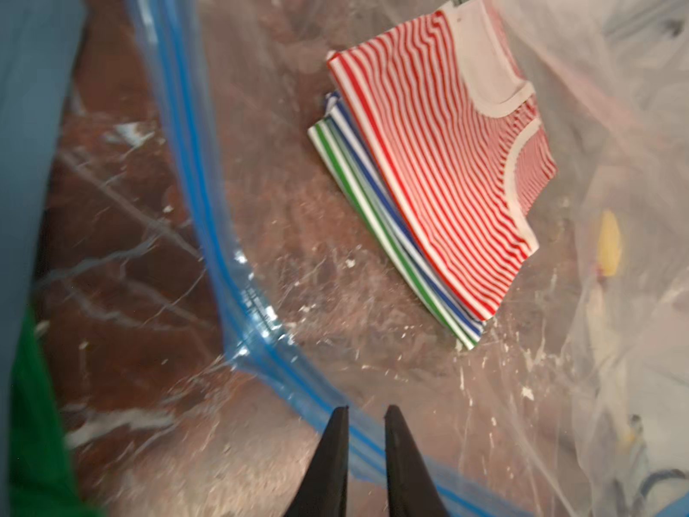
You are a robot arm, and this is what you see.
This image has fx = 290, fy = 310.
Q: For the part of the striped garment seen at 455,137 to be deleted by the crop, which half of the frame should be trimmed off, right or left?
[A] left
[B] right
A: B
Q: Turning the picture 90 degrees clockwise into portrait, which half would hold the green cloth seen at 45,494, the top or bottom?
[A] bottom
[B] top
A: B
